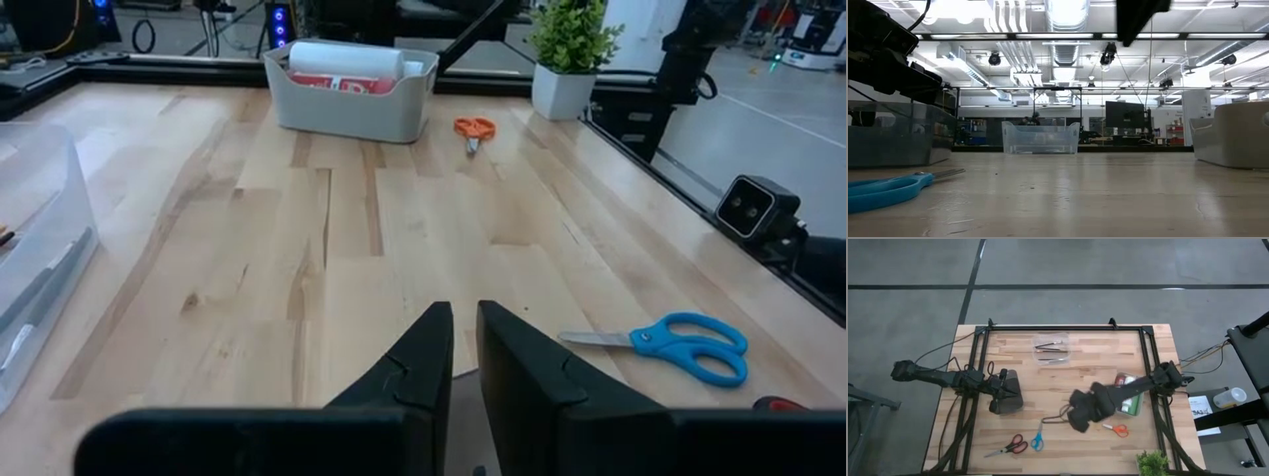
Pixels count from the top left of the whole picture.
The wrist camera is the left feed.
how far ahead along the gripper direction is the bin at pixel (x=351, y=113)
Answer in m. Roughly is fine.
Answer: around 0.42 m
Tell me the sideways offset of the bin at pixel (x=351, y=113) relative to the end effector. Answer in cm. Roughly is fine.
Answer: 10 cm to the left
